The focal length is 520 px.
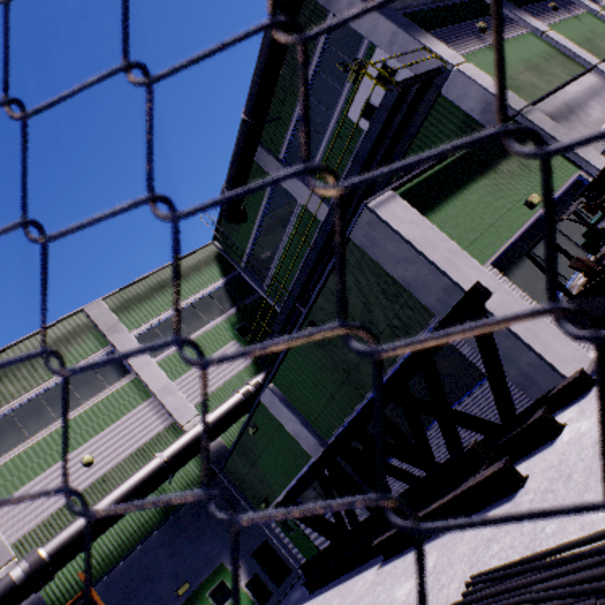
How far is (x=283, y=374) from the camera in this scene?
51.9 ft

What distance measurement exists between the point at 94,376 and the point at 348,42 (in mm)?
17601

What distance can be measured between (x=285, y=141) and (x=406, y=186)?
12163mm

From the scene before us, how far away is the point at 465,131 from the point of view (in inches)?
651

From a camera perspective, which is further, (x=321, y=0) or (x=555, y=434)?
(x=321, y=0)

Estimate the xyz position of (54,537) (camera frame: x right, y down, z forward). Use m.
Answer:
(-8.41, 7.84, 18.80)

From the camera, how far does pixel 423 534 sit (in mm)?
262

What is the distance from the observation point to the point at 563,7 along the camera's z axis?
79.4 feet

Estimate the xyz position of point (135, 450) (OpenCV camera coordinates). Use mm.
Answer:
(-6875, 5928, 22322)

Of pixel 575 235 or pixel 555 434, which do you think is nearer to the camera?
pixel 555 434

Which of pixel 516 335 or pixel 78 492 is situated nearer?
pixel 78 492

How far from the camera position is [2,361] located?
36 centimetres

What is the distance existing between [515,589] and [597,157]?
1340 centimetres

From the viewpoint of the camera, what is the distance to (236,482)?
73.5 ft

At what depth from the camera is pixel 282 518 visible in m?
0.29

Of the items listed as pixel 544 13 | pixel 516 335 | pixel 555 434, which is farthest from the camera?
pixel 544 13

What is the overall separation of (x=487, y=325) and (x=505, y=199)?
43.4 ft

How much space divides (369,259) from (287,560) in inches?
607

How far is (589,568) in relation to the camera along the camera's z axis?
15.3 feet

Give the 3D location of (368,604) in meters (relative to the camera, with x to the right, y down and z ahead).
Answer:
(1.22, 5.46, 10.15)

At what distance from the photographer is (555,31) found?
21426mm

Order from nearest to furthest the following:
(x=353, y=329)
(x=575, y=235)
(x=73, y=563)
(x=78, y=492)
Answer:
(x=353, y=329)
(x=78, y=492)
(x=575, y=235)
(x=73, y=563)

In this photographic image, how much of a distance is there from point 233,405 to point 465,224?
14.9 m
